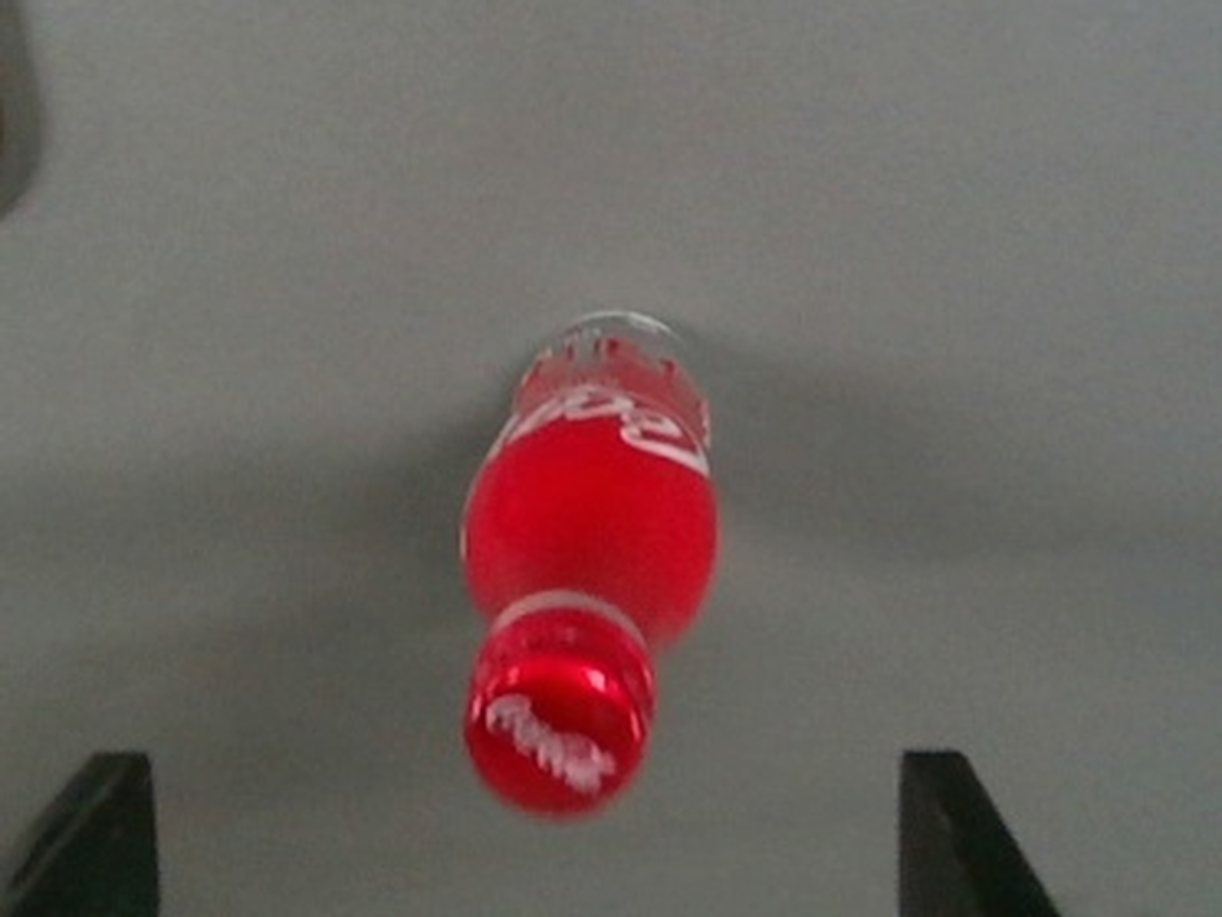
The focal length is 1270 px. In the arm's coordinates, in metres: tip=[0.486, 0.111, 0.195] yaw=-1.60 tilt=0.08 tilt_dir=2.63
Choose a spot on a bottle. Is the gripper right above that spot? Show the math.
Bottle: at (589, 527)
Going straight down, the gripper lands at: (520, 740)
Error right in the image ≈ 0.008 m
Error up in the image ≈ 0.009 m
Image right, in the arm's axes = (cos(yaw), sin(yaw)) = (cos(-1.60), sin(-1.60)) = (-0.029, -1.000)
Image up, in the arm's axes = (-sin(yaw), cos(yaw)) = (1.000, -0.029)
Move = error right × image right + error up × image up = 0.008 × (-0.029, -1.000) + 0.009 × (1.000, -0.029) = (0.009, -0.008) m
Goal = tip + move = (0.486, 0.111) + (0.009, -0.008) = (0.495, 0.103) m
Length of the move = √(0.009² + (-0.008)²) = 0.012 m
Lined up (within 0.02 m)? 0.012 < 0.02, so yes
